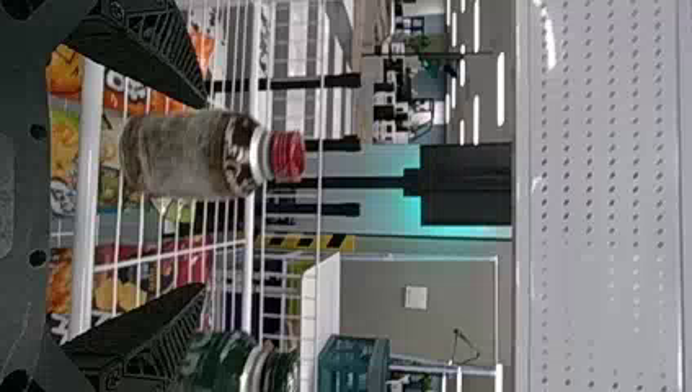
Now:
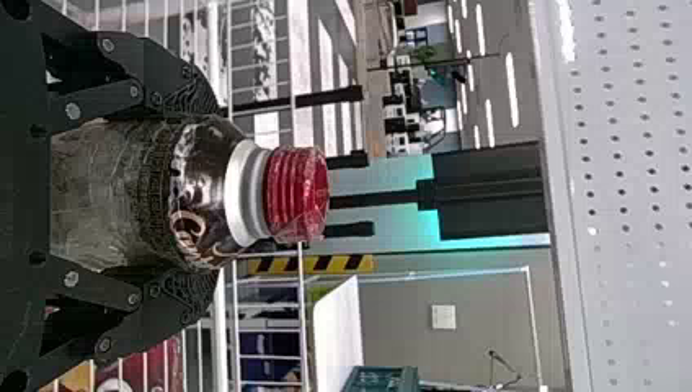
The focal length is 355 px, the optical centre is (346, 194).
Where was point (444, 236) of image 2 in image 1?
[425, 221]
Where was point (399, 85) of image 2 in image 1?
[391, 73]
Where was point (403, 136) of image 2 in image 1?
[391, 124]
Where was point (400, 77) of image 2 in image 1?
[393, 65]
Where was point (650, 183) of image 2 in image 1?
[587, 184]
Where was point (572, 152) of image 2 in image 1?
[535, 157]
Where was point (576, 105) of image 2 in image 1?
[542, 120]
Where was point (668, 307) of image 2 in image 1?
[587, 274]
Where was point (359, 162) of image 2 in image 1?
[351, 147]
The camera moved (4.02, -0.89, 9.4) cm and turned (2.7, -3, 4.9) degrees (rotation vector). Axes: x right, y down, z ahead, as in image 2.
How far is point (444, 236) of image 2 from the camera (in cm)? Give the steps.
In image 1: (425, 221)
Lens distortion: small
Without the rotation = (425, 221) rotated by (-2.7, 3, -4.9) degrees = (448, 231)
Disparity in y = 231 − 236 = -5 px, too small to triangulate
Depth ≈ 134.2 cm
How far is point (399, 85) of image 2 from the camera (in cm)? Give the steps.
In image 1: (391, 73)
Lens distortion: small
Without the rotation = (391, 73) rotated by (-2.7, 3, -4.9) degrees = (399, 86)
Disparity in y = 86 − 85 = 1 px, too small to triangulate
Depth ≈ 907.0 cm
